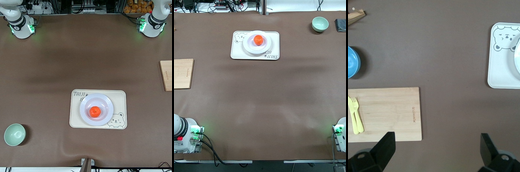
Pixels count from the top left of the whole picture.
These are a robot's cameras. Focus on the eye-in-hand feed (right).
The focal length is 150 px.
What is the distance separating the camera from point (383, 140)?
0.135m

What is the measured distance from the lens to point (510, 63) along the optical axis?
0.581m

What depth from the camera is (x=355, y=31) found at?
2.007 ft

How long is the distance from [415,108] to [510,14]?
1.803 feet

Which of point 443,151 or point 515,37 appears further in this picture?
point 443,151

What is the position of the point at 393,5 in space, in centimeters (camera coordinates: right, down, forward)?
(-16.0, -31.8, 58.5)

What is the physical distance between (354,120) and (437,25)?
527mm

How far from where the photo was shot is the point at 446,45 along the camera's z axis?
1.942ft

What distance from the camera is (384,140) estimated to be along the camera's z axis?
13.4 cm

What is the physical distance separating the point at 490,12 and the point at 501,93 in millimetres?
337

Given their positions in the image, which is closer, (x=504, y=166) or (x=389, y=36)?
(x=504, y=166)

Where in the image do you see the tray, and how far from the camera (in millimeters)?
(501, 75), 589 millimeters

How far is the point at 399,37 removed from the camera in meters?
0.601

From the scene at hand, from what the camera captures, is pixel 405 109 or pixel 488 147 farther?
pixel 405 109

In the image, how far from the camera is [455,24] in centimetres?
57.7

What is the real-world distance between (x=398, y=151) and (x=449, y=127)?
10.11 inches

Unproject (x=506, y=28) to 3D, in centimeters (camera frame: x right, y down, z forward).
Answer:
(29.4, -23.5, 56.3)

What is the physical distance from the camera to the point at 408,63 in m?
0.613
